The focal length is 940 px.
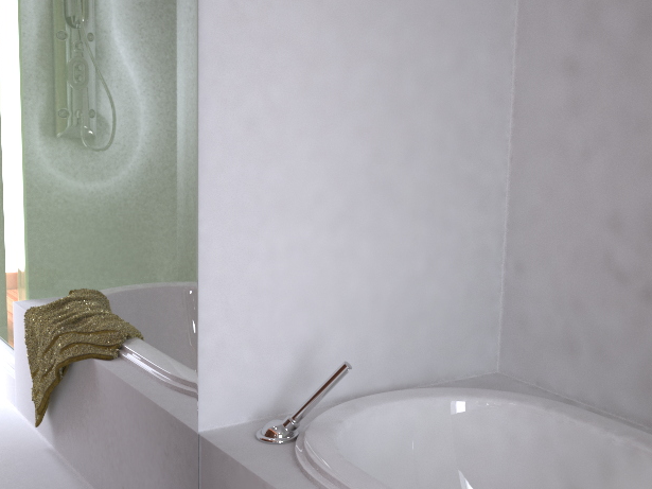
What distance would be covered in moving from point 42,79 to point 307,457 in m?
1.04

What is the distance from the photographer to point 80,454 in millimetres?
2246

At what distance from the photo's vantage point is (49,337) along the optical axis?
85.2 inches

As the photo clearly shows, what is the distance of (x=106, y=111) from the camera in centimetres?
216

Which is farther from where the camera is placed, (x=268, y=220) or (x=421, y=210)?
(x=421, y=210)

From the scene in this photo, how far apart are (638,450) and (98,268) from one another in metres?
1.38

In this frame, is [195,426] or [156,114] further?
[195,426]

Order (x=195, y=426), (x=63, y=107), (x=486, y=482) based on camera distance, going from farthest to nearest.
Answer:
(x=486, y=482)
(x=195, y=426)
(x=63, y=107)

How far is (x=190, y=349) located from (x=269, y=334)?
0.24 metres

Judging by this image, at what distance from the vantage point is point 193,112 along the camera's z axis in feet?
7.46

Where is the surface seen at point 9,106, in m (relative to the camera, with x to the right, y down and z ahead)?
(-0.67, -0.29, 2.04)

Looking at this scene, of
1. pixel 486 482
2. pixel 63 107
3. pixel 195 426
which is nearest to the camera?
pixel 63 107

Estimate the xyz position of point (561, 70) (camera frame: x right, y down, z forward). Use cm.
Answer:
(68, -50, 268)

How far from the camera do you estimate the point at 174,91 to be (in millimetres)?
2238

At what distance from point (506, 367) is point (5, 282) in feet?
5.14

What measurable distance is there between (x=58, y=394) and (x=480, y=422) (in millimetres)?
1146

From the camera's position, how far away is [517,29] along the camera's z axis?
281cm

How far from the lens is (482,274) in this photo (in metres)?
2.89

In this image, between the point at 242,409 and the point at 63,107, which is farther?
the point at 242,409

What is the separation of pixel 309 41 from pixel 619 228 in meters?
0.98

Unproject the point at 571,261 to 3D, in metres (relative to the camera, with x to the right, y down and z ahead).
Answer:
(0.71, 0.05, 2.69)

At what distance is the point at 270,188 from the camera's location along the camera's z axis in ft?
8.01

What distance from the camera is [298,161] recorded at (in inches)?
97.4
